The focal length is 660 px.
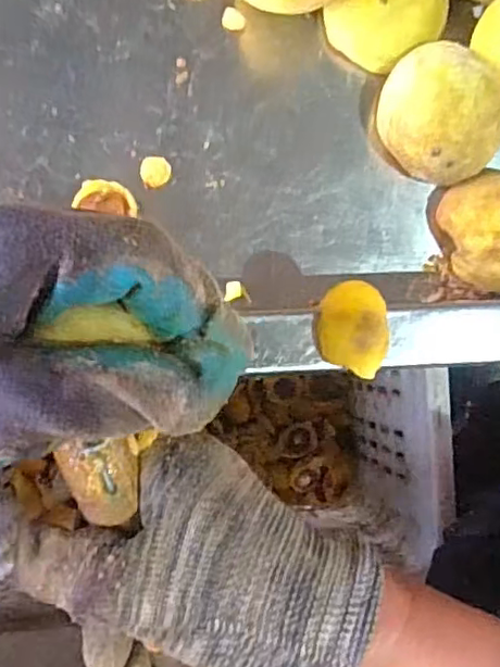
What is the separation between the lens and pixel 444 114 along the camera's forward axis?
0.978 ft

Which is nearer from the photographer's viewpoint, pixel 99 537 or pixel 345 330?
pixel 99 537

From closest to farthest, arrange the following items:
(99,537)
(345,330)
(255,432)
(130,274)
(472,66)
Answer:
(130,274)
(99,537)
(345,330)
(472,66)
(255,432)

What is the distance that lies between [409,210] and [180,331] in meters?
0.18

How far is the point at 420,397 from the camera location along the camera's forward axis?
47.4cm

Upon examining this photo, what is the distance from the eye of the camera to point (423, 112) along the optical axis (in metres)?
0.30

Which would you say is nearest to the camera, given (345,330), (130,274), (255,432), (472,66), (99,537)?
(130,274)

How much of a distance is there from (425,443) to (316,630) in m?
0.29

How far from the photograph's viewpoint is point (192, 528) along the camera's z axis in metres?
0.20

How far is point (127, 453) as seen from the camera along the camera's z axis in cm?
20.7

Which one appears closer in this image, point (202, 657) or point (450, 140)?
point (202, 657)

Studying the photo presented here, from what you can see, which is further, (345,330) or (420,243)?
(420,243)

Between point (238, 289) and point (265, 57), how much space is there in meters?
0.12

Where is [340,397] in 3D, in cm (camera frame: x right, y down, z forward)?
(9.3, 6.5, 66.5)

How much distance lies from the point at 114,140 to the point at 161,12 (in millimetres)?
67

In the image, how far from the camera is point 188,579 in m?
0.19

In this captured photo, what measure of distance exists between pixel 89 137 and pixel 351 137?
0.13 meters

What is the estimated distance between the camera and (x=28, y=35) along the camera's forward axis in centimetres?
32.0

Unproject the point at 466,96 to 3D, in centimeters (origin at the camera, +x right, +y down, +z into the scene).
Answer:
(9.8, -10.6, 29.6)

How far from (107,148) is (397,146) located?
139 millimetres

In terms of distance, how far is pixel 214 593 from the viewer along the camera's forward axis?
0.627ft

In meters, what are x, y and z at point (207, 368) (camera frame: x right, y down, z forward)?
(-0.012, 0.010, 0.180)

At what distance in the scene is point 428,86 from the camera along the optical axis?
0.984 feet
